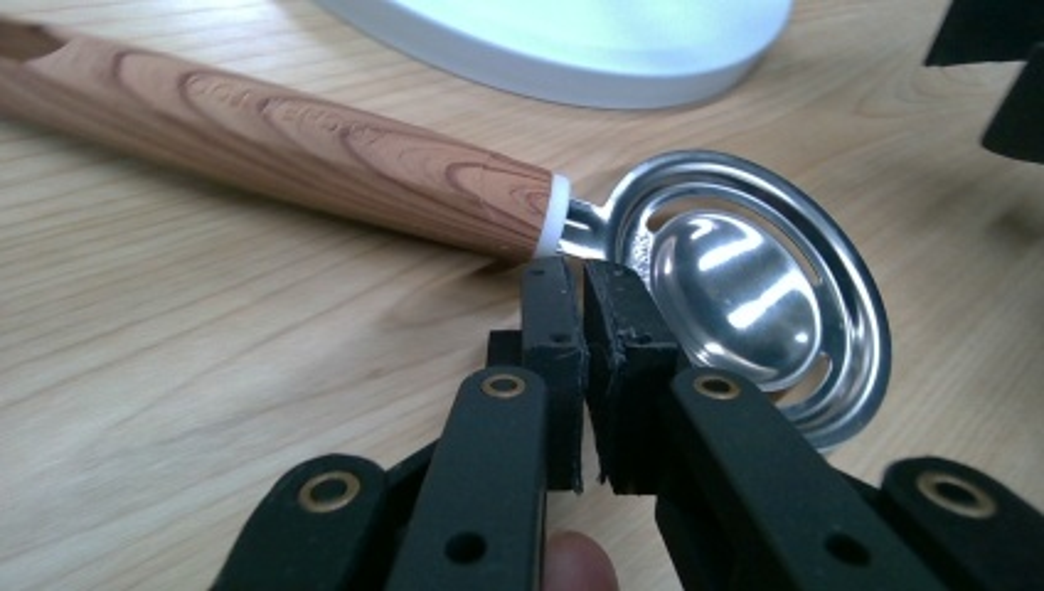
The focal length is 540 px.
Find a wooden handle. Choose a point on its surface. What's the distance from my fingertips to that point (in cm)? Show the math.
Where the fingertips would meet: pixel (567, 331), depth ≈ 11.4 cm
Wooden handle: pixel (267, 139), depth ≈ 9.4 cm
Forward = object depth − fingertip depth = 9.4 − 11.4 = -2.0 cm
Right of the fingertips ≈ -5.4 cm
Down from the fingertips ≈ -3.5 cm
Straight-line distance = √(forward² + right² + down²) = √((-2.0)² + (-5.4)² + (-3.5)²) = 6.7 cm
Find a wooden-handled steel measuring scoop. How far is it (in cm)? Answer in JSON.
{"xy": [749, 264], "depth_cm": 10.7}
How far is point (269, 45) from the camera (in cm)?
12.4
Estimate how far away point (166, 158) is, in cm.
9.5
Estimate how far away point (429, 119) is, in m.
0.129
